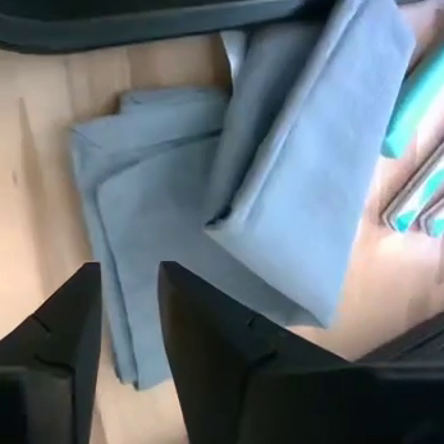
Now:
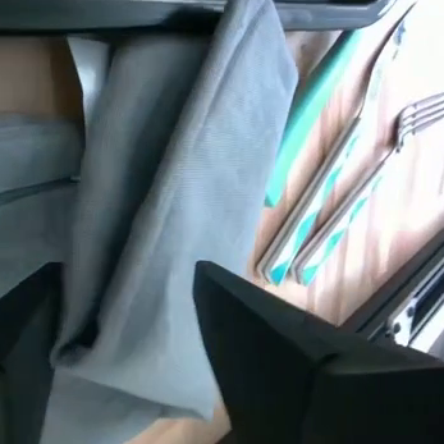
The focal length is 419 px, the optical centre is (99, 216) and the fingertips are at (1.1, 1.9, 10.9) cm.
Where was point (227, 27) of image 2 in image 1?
[338, 11]
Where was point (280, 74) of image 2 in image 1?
[394, 41]
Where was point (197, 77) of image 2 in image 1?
[311, 51]
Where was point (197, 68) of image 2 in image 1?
[312, 45]
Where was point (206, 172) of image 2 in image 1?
[318, 119]
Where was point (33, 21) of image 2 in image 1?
[199, 25]
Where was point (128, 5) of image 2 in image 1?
[266, 5]
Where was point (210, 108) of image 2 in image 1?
[321, 73]
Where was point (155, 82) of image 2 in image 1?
[281, 57]
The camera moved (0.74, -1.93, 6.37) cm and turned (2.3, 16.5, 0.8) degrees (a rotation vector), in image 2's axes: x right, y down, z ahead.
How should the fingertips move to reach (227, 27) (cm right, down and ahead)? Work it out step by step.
Same point in image 1: (338, 11)
Lens distortion: too large to triangulate
Estimated depth ≈ 12.1 cm
Right of the camera = (x - centre x) * depth / focal length = (227 - 99) * 12.1 / 419 = 3.7 cm
Down from the camera = (y - centre y) * depth / focal length = (27 - 216) * 12.1 / 419 = -5.5 cm
Offset = (right, down, depth) - fingertips = (3.7, -5.5, 12.1) - (1.1, 1.9, 10.9) = (2.6, -7.4, 1.2) cm
Between the fingers? no
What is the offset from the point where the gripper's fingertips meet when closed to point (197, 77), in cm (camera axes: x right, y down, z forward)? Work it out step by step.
Same point in image 1: (311, 51)
Lens distortion: too large to triangulate
Estimated depth ≈ 12.2 cm
Right of the camera = (x - centre x) * depth / focal length = (197 - 99) * 12.2 / 419 = 2.9 cm
Down from the camera = (y - centre y) * depth / focal length = (77 - 216) * 12.2 / 419 = -4.0 cm
Offset = (right, down, depth) - fingertips = (2.9, -4.0, 12.2) - (1.1, 1.9, 10.9) = (1.8, -5.9, 1.3) cm
Between the fingers? no
